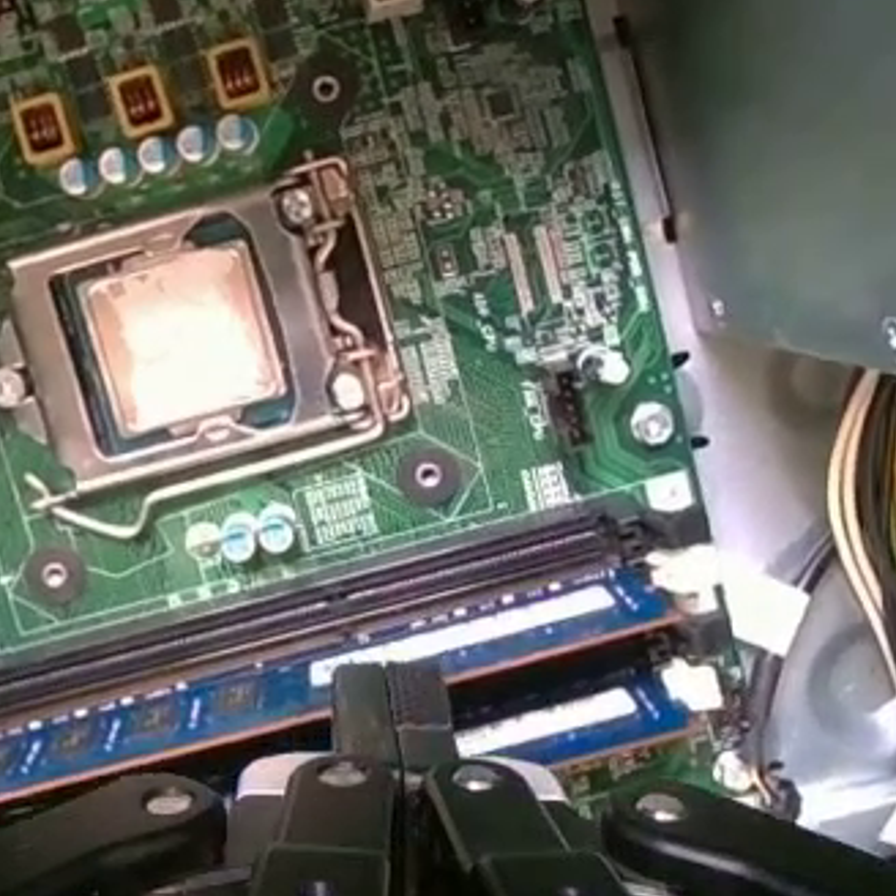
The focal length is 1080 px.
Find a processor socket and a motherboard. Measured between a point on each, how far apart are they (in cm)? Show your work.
Processor socket: at (195, 348), depth ≈ 19.9 cm
Motherboard: at (116, 266), depth ≈ 19.9 cm
Offset in the image plane ≈ 2.1 cm
Depth offset = 19.9 − 19.9 = 0.0 cm
Distance = √(offset in the image plane² + depth offset²) = √(2.1² + 0.0²) = 2.1 cm
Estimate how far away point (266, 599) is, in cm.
20.4
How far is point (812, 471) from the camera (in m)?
0.216
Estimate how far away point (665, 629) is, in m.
0.195
